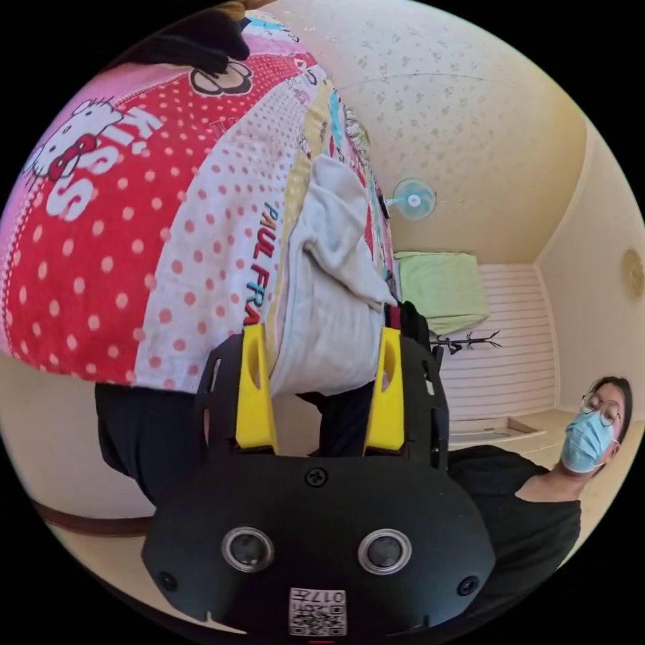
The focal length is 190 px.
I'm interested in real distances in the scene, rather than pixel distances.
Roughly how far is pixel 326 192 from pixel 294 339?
18.1cm

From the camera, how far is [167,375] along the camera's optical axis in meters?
0.097

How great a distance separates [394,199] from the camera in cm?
127.1

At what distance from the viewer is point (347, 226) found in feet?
0.762

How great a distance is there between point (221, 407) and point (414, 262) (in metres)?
2.429

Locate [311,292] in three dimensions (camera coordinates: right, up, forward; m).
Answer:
(-0.012, 0.033, 0.211)

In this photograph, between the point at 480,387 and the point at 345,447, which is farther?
the point at 480,387

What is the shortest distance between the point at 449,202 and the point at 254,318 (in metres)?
2.029

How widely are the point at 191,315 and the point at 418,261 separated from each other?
242.5cm

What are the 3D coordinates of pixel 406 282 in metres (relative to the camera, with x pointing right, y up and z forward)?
(0.972, 0.467, 2.063)

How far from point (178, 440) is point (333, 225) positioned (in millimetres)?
263

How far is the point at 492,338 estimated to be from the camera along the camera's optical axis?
1.777 metres

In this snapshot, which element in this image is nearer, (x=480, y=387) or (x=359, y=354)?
(x=359, y=354)

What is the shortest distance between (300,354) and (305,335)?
0.069 ft

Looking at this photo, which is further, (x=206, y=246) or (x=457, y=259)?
(x=457, y=259)

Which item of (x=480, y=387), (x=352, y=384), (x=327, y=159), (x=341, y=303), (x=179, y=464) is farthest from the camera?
(x=480, y=387)

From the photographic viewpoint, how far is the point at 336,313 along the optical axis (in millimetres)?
287

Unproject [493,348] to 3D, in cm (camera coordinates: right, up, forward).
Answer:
(208.4, -29.7, 175.5)

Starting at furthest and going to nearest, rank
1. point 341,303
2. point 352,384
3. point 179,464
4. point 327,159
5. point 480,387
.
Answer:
point 480,387
point 352,384
point 341,303
point 327,159
point 179,464

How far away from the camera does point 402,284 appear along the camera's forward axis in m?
2.077

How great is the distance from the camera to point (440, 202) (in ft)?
4.468

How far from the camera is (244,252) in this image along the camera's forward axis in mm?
143

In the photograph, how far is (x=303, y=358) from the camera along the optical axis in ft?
0.661
